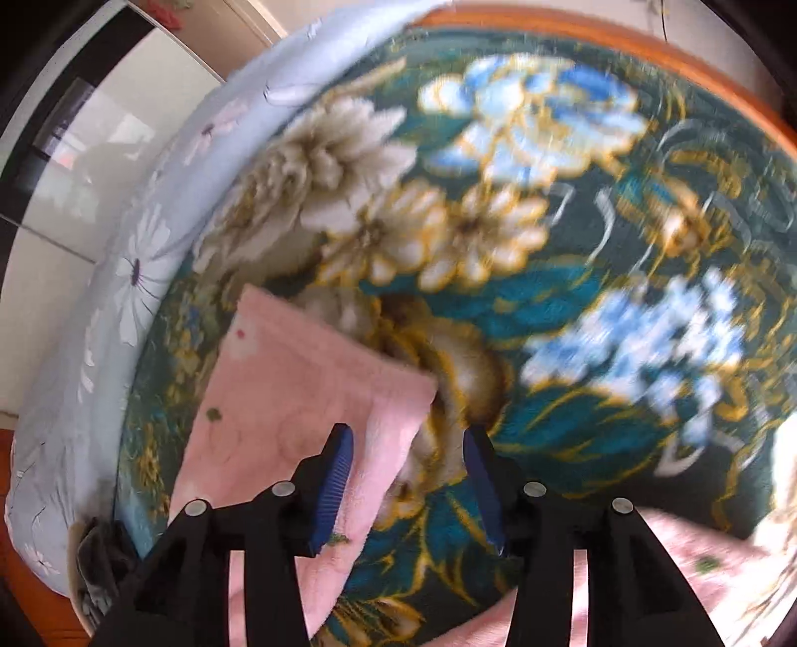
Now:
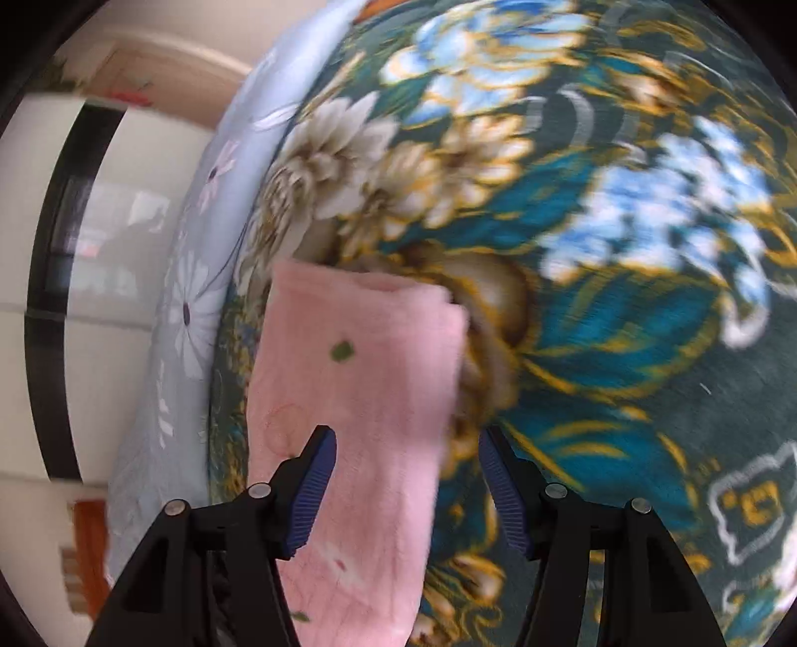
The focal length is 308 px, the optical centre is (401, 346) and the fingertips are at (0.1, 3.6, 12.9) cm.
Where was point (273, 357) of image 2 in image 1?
[227, 367]
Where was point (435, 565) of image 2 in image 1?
[358, 602]
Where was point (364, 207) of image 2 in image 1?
[356, 234]
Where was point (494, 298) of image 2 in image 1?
[468, 383]
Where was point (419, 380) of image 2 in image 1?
[376, 443]
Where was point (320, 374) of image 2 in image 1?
[274, 400]
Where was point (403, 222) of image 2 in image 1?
[394, 268]
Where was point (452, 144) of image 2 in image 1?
[470, 206]
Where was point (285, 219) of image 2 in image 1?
[266, 209]
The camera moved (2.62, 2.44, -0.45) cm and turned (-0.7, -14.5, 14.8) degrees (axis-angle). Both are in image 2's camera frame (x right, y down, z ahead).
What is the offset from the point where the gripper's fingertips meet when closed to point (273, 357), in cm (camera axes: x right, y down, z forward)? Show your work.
Same point in image 1: (227, 367)
Lens distortion: too large to triangulate
Depth ~ 22.6 cm
Right of the camera ~ -10.1 cm
Down from the camera ~ 0.8 cm
From the fingertips = (right, down, depth) - fingertips = (-10.1, 0.8, 22.6) - (0.1, 3.6, 12.9) = (-10.2, -2.8, 9.7) cm
Between the fingers? no
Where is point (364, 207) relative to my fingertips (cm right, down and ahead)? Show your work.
Same point in image 1: (356, 234)
Lens distortion: small
With the camera's turn undone = (356, 234) rotated by (0.7, 14.5, -14.8) degrees = (406, 237)
Shift in x = 406 - 364 = 42 px
Pixels from centre = 406 - 401 = 5 px
Depth = (focal length * move right - pixels from centre * move ahead) / shift = (308 * 2.62 - 5 * (-0.45)) / 42 = (806.96 - (-2.25)) / 42 = 809.21 / 42 = 19.3 cm
Right of the camera ~ -2.5 cm
Down from the camera ~ -9.4 cm
From the fingertips = (right, down, depth) - fingertips = (-2.5, -9.4, 19.3) - (0.1, 3.6, 12.9) = (-2.6, -13.0, 6.4) cm
Between the fingers? no
